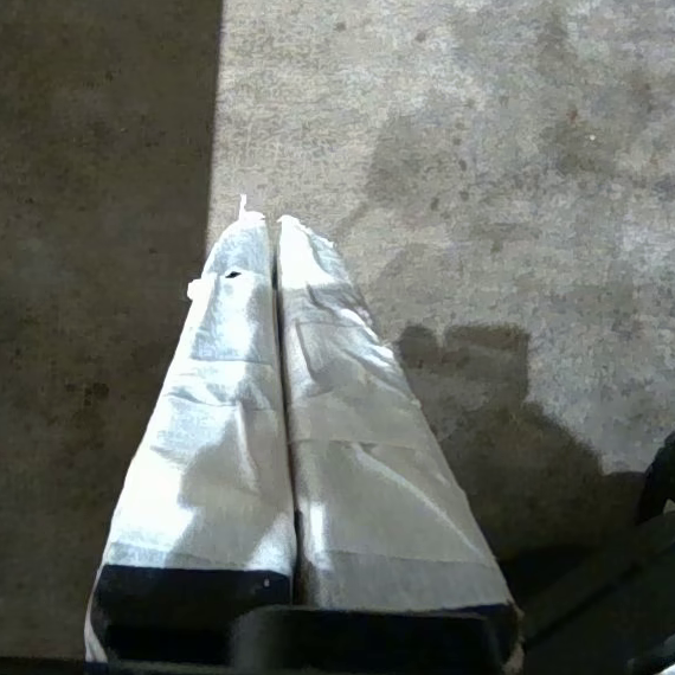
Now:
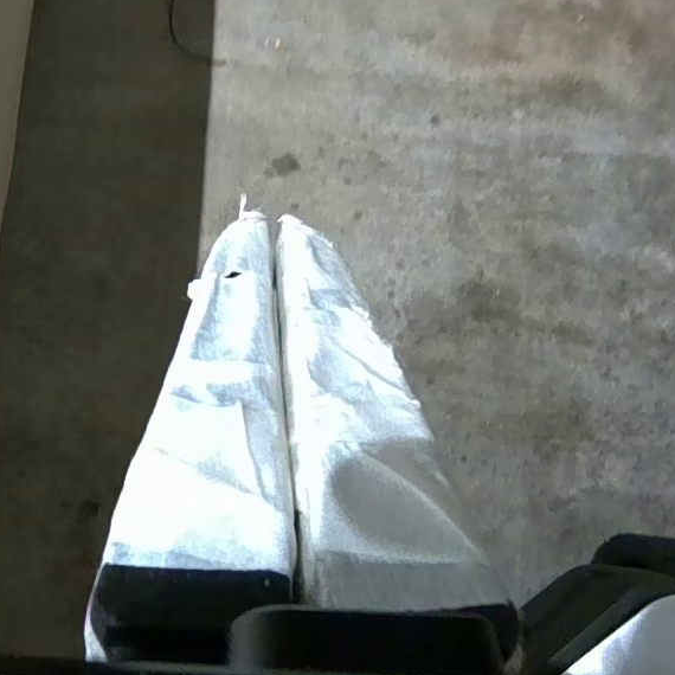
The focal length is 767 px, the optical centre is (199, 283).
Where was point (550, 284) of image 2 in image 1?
[660, 127]
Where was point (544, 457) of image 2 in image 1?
[622, 336]
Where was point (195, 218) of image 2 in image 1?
[214, 44]
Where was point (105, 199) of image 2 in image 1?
[99, 21]
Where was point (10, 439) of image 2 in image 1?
[3, 317]
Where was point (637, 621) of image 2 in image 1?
out of view
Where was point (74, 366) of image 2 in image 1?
[71, 232]
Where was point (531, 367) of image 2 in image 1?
[621, 230]
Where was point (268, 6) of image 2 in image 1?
out of view
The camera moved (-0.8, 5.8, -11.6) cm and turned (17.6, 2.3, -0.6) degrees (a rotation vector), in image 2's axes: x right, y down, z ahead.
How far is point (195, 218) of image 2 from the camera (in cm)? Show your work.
In image 1: (214, 44)
Lens distortion: small
With the camera's turn undone = (214, 44) rotated by (-17.6, -2.3, 0.6) degrees = (184, 287)
Disparity in y = 287 - 218 = 69 px
Pixels from centre = 287 - 283 = 4 px
Depth = (focal length * move down - pixels from centre * move ahead) / disparity = (767 * 5.8 - 4 * (-11.6)) / 69 = (4448.6 - (-46.4)) / 69 = 4495 / 69 = 65.1 cm
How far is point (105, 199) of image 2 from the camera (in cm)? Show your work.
In image 1: (99, 21)
Lens distortion: small
With the camera's turn undone = (99, 21) rotated by (-17.6, -2.3, 0.6) degrees = (75, 264)
Disparity in y = 264 - 199 = 65 px
Pixels from centre = 264 - 283 = -19 px
Depth = (focal length * move down - pixels from centre * move ahead) / disparity = (767 * 5.8 - (-19) * (-11.6)) / 65 = (4448.6 - 220.4) / 65 = 4228.2 / 65 = 65.0 cm
